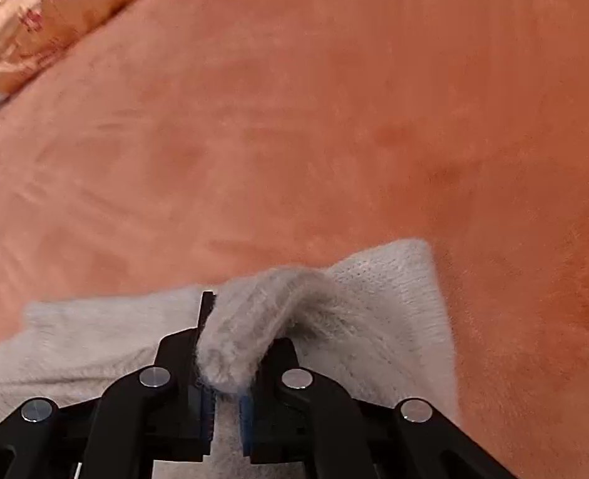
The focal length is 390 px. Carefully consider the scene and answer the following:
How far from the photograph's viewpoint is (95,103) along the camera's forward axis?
38.2 cm

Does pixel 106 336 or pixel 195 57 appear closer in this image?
pixel 106 336

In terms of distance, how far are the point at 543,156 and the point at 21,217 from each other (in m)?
0.43

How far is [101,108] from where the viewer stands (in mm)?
364

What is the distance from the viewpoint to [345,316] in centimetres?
12.5

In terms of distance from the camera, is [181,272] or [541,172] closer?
[541,172]

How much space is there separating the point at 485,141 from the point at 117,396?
0.572 feet

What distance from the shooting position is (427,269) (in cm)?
13.7

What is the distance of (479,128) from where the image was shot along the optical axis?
0.17m

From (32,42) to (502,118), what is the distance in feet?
2.86

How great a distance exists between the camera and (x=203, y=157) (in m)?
0.24

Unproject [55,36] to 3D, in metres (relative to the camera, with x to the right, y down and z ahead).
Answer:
(-0.494, -0.428, 0.616)

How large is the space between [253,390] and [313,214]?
11.0 cm

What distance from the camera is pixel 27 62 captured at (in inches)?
25.10

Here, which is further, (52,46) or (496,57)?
(52,46)

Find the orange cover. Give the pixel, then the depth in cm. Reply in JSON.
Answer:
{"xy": [416, 77], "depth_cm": 19.9}

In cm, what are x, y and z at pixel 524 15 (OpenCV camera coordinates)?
(15.9, -13.7, 18.8)

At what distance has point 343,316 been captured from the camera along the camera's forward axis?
125mm
